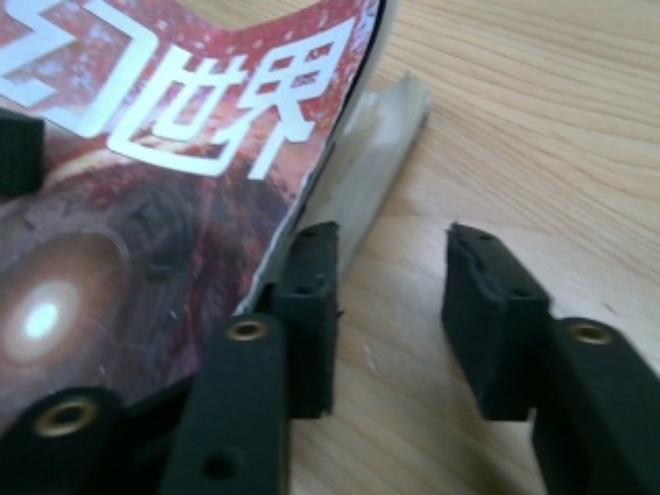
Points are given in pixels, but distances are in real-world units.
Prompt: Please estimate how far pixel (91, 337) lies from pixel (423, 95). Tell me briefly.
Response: Close to 123 millimeters.

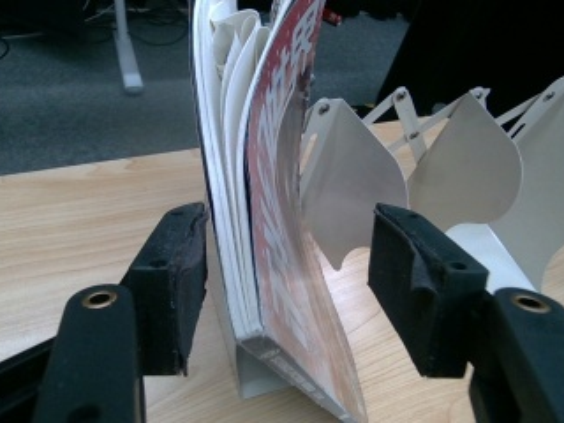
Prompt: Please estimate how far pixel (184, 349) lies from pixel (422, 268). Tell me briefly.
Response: Close to 51 millimeters.

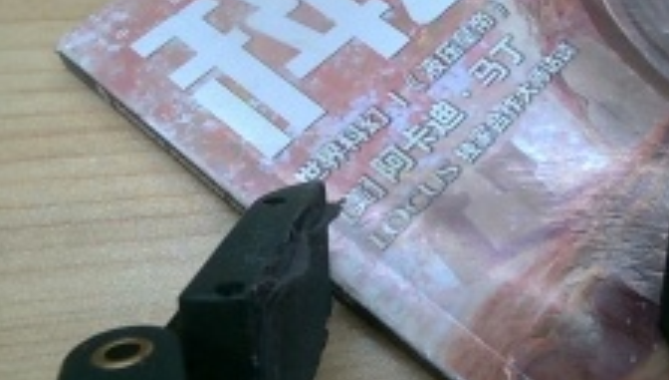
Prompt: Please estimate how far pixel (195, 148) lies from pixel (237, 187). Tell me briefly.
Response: Close to 15 millimeters.

